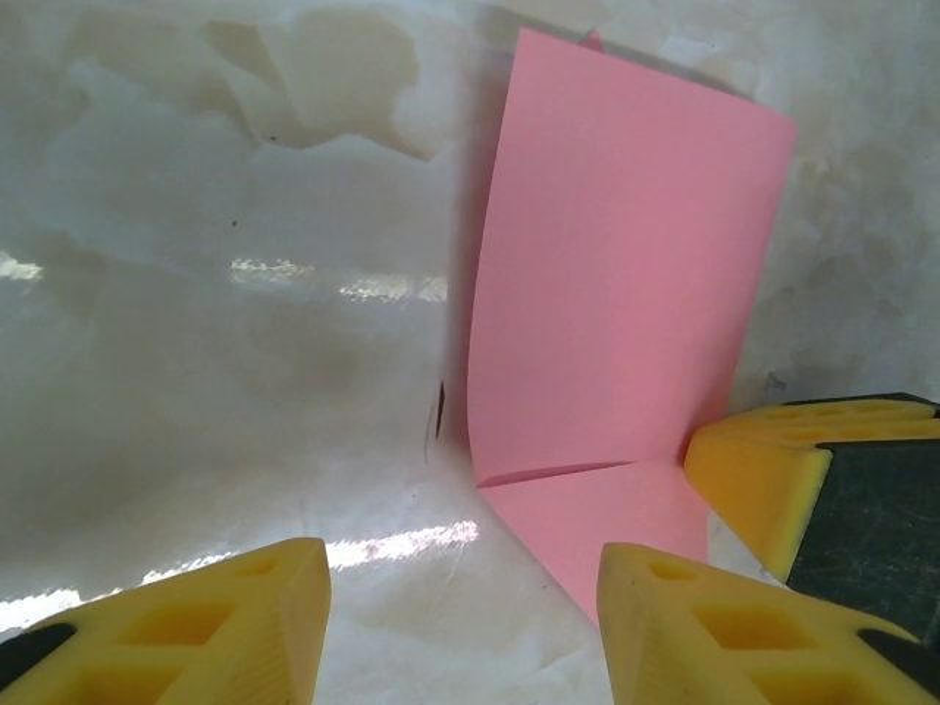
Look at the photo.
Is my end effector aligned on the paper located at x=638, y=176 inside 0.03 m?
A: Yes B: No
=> B
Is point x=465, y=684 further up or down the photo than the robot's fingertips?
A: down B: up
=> A
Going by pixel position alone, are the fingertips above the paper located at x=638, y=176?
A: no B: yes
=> A
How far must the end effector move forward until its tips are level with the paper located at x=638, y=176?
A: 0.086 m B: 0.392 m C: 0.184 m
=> A
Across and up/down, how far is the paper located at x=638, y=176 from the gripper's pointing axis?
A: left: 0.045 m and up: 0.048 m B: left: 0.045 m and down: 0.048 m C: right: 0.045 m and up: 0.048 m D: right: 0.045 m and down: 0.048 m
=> C
